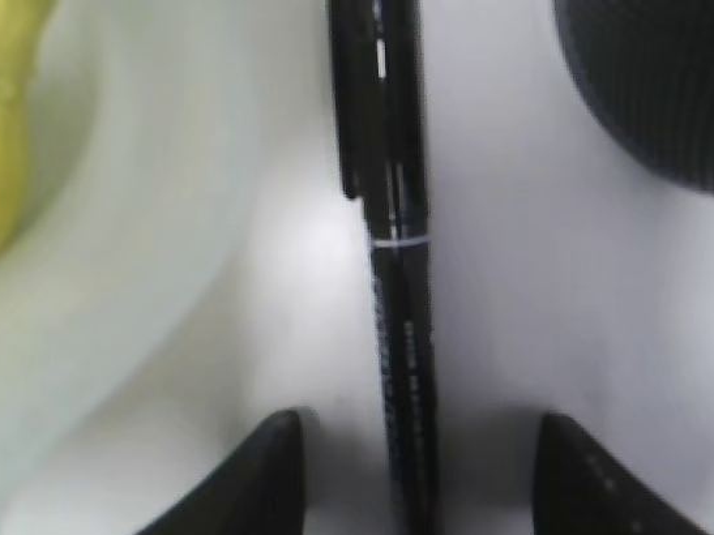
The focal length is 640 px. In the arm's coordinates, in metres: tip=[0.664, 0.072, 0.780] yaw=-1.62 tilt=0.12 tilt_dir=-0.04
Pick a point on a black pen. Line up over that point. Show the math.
Black pen: pixel (400, 326)
Where the gripper would land: (418, 477)
Gap right in the image: about -0.003 m
Gap up in the image: about 0.030 m
Image right, in the arm's axes = (cos(yaw), sin(yaw)) = (cos(-1.62), sin(-1.62)) = (-0.049, -0.999)
Image up, in the arm's axes = (-sin(yaw), cos(yaw)) = (0.999, -0.049)
Move = gap right * image right + gap up * image up = -0.003 * (-0.049, -0.999) + 0.030 * (0.999, -0.049) = (0.030, 0.002) m
Target = tip + move = (0.664, 0.072) + (0.030, 0.002) = (0.694, 0.074) m
Distance to move = sqrt(0.030^2 + 0.002^2) = 0.030 m
Lined up before the move (within 0.02 m)? 0.030 >= 0.02, so no
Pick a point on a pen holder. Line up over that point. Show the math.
Pen holder: pixel (704, 93)
Where the gripper would land: (418, 477)
Gap right in the image: about 0.033 m
Gap up in the image: about 0.068 m
Image right, in the arm's axes = (cos(yaw), sin(yaw)) = (cos(-1.62), sin(-1.62)) = (-0.049, -0.999)
Image up, in the arm's axes = (-sin(yaw), cos(yaw)) = (0.999, -0.049)
Move = gap right * image right + gap up * image up = 0.033 * (-0.049, -0.999) + 0.068 * (0.999, -0.049) = (0.066, -0.036) m
Target = tip + move = (0.664, 0.072) + (0.066, -0.036) = (0.730, 0.036) m
Distance to move = sqrt(0.066^2 + (-0.036)^2) = 0.075 m
Lined up before the move (within 0.02 m)? 0.075 >= 0.02, so no
